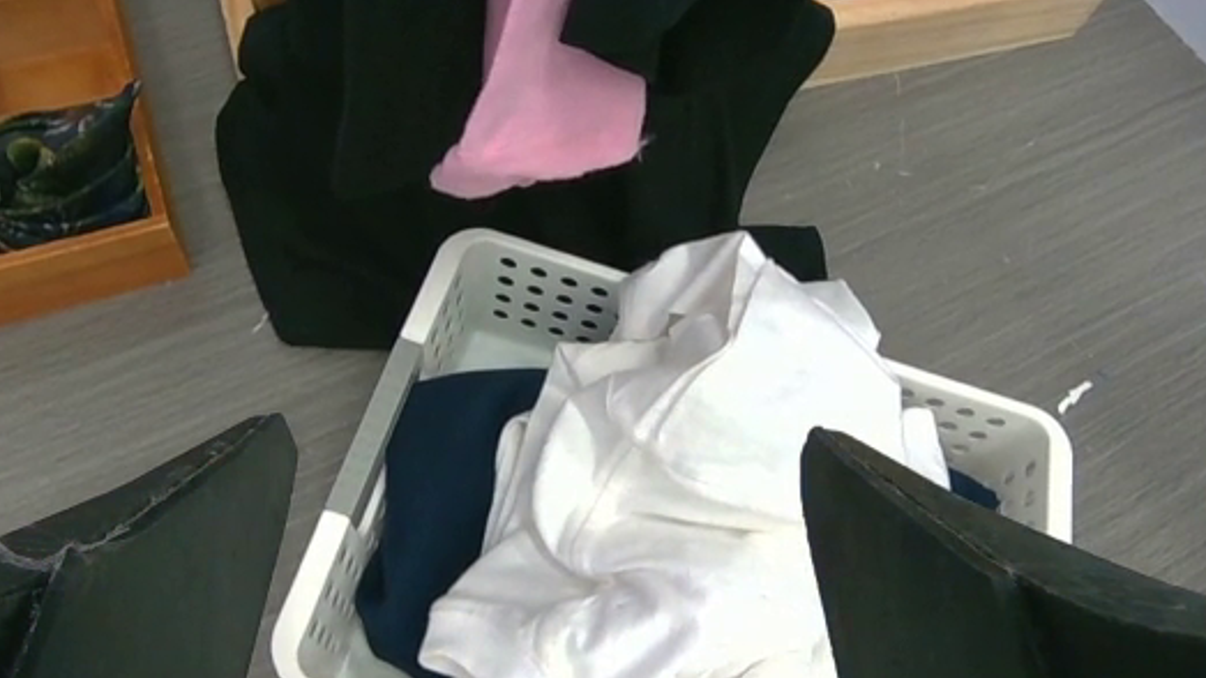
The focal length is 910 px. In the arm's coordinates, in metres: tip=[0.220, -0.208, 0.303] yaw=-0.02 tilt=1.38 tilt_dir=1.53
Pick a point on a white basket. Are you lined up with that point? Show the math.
White basket: at (499, 300)
Spot straight below the gripper: (485, 648)
Gap right in the image ≈ 0.001 m
Gap up in the image ≈ 0.178 m
Image right, in the arm's axes = (cos(yaw), sin(yaw)) = (cos(-0.02), sin(-0.02)) = (1.000, -0.020)
Image up, in the arm's axes = (-sin(yaw), cos(yaw)) = (0.020, 1.000)
Move = gap right × image right + gap up × image up = 0.001 × (1.000, -0.020) + 0.178 × (0.020, 1.000) = (0.005, 0.178) m
Goal = tip + move = (0.220, -0.208) + (0.005, 0.178) = (0.225, -0.030) m
Distance to move = √(0.005² + 0.178²) = 0.178 m
Lined up (within 0.02 m)? 0.178 ≥ 0.02, so no
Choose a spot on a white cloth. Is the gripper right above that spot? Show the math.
White cloth: at (632, 642)
Spot straight below the gripper: (485, 648)
Gap right in the image ≈ 0.048 m
Gap up in the image ≈ 0.000 m
Image right, in the arm's axes = (cos(yaw), sin(yaw)) = (cos(-0.02), sin(-0.02)) = (1.000, -0.020)
Image up, in the arm's axes = (-sin(yaw), cos(yaw)) = (0.020, 1.000)
Move = gap right × image right + gap up × image up = 0.048 × (1.000, -0.020) + 0.000 × (0.020, 1.000) = (0.048, -0.001) m
Goal = tip + move = (0.220, -0.208) + (0.048, -0.001) = (0.268, -0.209) m
Distance to move = √(0.048² + (-0.001)²) = 0.048 m
Lined up (within 0.02 m)? 0.048 ≥ 0.02, so no
